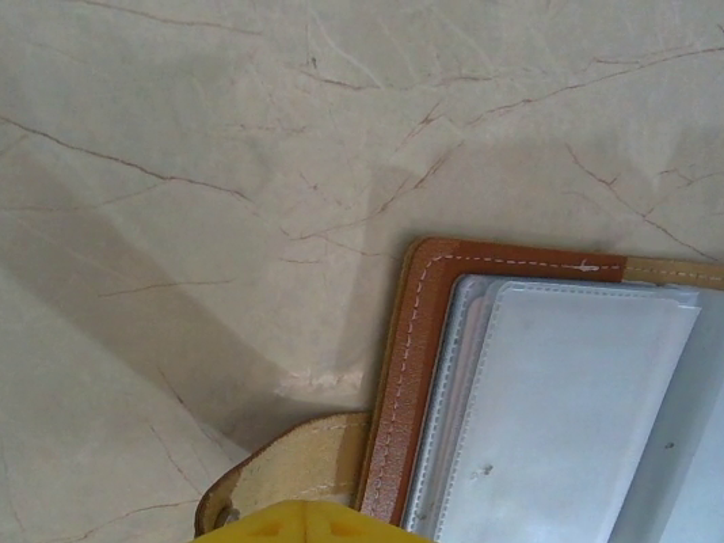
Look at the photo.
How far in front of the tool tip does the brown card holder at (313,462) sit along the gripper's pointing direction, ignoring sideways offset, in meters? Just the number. 0.029
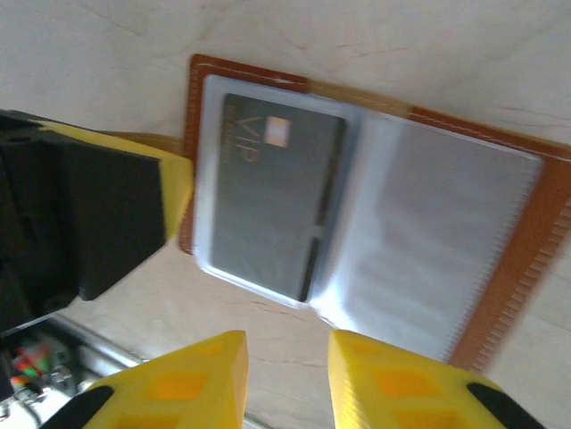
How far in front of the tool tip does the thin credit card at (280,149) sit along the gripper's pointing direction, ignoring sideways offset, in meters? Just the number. 0.074
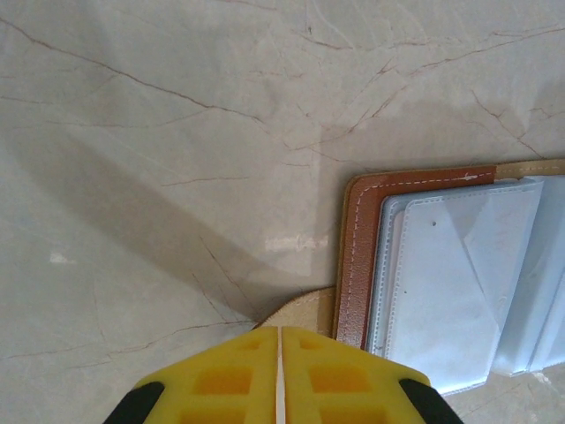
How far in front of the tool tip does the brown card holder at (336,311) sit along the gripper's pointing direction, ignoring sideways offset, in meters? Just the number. 0.026
